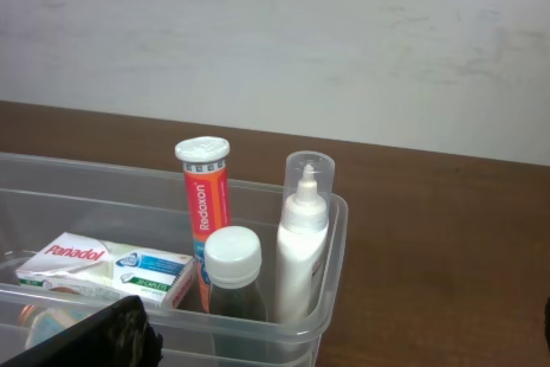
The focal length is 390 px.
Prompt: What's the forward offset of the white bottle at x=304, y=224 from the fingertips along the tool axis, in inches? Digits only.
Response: 5.2

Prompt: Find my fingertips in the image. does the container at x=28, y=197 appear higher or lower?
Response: higher

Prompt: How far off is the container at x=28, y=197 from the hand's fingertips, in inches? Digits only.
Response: 13.6

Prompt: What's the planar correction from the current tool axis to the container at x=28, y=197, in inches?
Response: left 10.2, down 3.1

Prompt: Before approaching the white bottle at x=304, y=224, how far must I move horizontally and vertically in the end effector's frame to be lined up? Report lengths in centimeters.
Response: left 1.7, down 5.5

